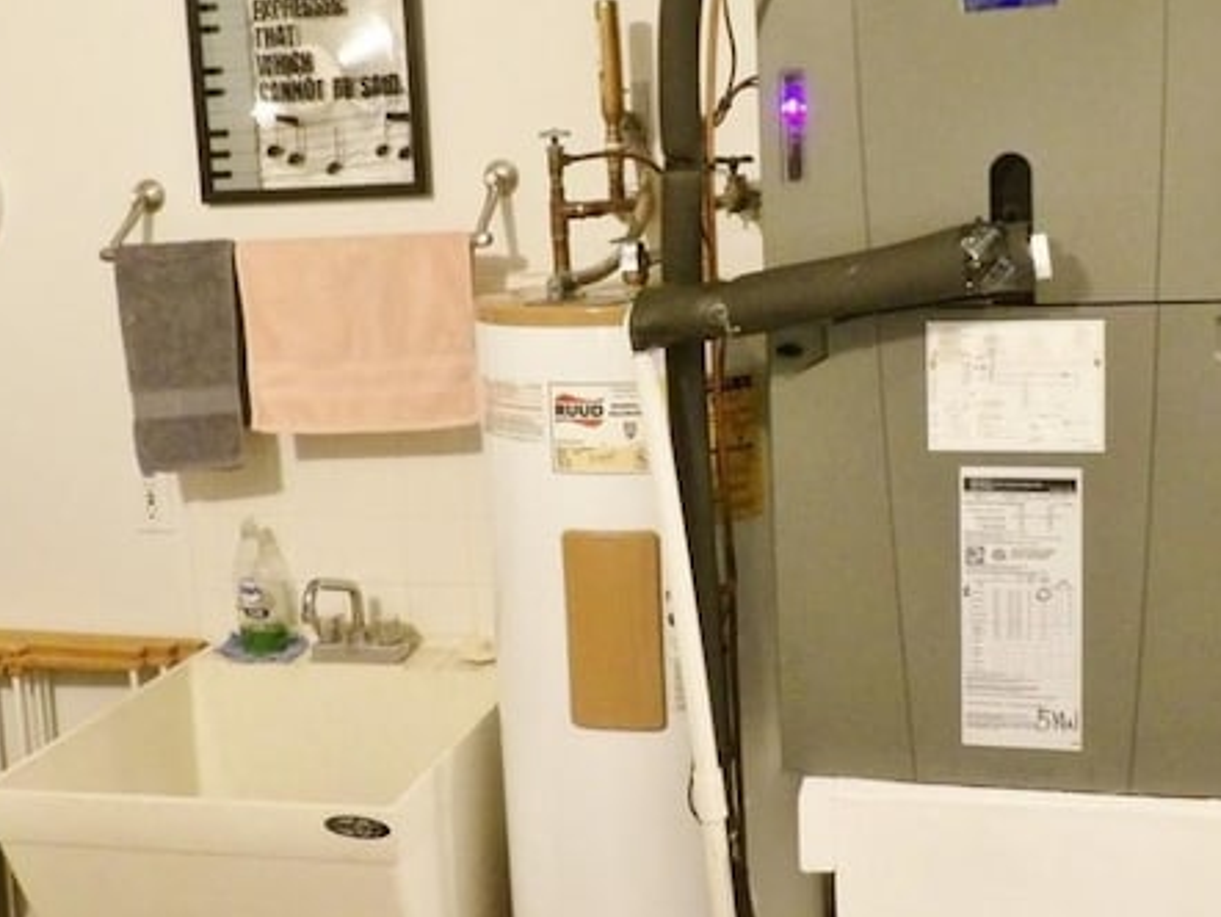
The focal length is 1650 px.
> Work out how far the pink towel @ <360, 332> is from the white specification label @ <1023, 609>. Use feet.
Approx. 3.9 feet
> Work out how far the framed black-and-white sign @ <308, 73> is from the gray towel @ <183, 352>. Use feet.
Approx. 1.6 feet
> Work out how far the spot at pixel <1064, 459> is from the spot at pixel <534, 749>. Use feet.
Approx. 2.8 feet
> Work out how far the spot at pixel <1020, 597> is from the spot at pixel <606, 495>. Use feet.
Approx. 1.9 feet
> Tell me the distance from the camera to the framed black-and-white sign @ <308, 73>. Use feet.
Approx. 8.7 feet
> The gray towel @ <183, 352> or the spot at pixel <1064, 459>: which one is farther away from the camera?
The gray towel @ <183, 352>
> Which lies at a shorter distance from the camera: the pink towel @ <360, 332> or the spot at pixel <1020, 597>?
The spot at pixel <1020, 597>
